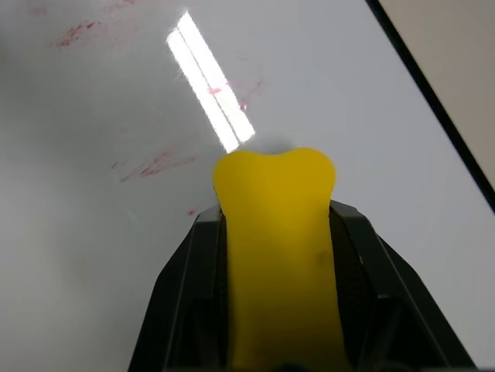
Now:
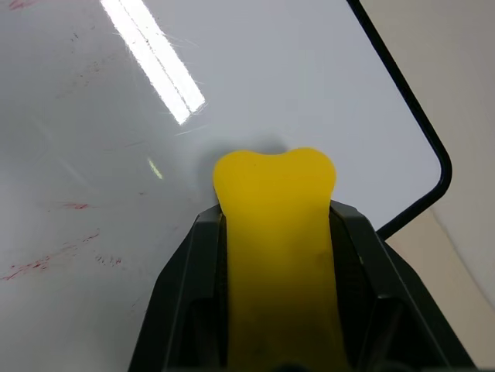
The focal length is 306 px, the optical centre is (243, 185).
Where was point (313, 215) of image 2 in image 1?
moved
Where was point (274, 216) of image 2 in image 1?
moved
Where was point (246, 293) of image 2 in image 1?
moved
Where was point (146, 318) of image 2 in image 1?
on the gripper
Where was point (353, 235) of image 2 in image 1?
on the gripper
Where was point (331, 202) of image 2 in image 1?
on the gripper
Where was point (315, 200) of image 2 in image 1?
moved
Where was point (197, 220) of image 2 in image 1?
on the gripper
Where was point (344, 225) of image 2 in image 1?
on the gripper
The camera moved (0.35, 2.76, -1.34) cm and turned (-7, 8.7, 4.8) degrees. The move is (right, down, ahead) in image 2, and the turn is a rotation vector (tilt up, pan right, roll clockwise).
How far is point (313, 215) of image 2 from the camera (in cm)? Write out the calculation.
Same point in image 1: it moved, so can't triangulate
Estimated depth ≈ 8.4 cm
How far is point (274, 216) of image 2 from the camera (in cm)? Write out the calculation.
Same point in image 1: it moved, so can't triangulate
Estimated depth ≈ 8.4 cm
